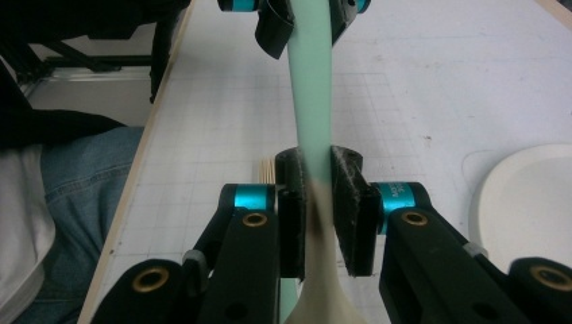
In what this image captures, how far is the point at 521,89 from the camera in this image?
1.013 feet

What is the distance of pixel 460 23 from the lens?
396mm

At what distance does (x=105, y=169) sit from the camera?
32.6 cm

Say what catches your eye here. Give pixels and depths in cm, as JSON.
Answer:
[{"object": "handle", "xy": [310, 81], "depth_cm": 9.5}]

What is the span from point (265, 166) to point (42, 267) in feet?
0.728

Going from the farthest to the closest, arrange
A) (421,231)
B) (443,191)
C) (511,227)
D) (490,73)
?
(490,73) > (443,191) > (511,227) > (421,231)

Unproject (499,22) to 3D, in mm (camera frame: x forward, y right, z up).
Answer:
(397, 291, 189)

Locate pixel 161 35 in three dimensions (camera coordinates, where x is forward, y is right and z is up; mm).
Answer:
(368, -158, 158)

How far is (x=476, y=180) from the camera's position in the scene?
239 millimetres

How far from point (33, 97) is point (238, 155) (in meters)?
1.607

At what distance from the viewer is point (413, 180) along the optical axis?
9.43 inches

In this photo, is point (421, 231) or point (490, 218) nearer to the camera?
point (421, 231)

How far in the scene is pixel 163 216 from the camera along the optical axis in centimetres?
22.2

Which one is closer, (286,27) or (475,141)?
(286,27)

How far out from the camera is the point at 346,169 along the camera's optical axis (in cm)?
8.8

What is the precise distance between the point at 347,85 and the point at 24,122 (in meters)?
0.356

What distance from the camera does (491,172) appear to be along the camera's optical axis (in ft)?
0.755

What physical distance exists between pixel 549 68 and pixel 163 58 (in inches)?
18.28
